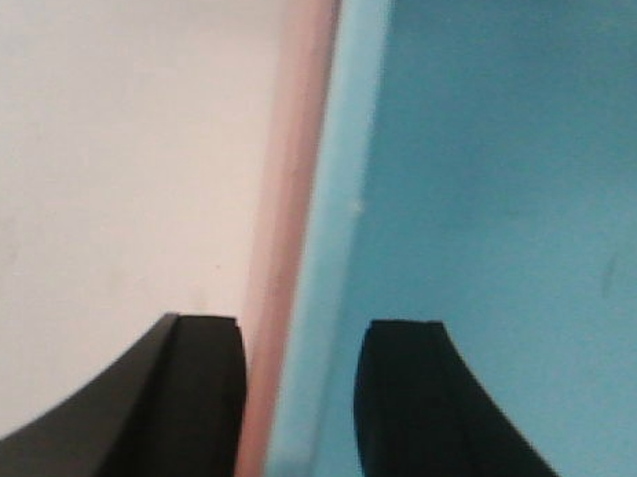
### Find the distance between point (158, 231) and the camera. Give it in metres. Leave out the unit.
0.233

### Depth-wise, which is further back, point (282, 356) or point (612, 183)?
point (612, 183)

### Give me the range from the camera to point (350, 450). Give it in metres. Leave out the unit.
0.234

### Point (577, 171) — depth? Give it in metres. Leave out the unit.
0.207

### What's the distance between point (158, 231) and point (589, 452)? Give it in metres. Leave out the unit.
0.155

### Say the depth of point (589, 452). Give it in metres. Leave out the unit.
0.217

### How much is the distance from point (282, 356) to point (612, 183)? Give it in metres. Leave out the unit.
0.136

